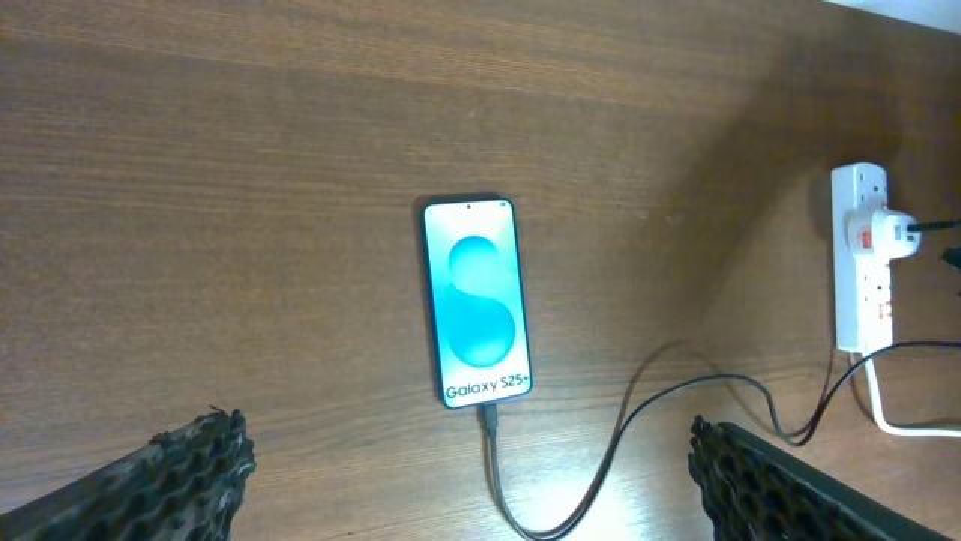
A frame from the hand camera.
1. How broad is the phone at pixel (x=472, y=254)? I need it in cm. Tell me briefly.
roughly 7.4 cm
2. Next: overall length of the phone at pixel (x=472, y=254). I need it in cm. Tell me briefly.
Around 15.7 cm, longest side.
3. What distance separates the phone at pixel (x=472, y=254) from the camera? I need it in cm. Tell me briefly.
Around 38.1 cm.
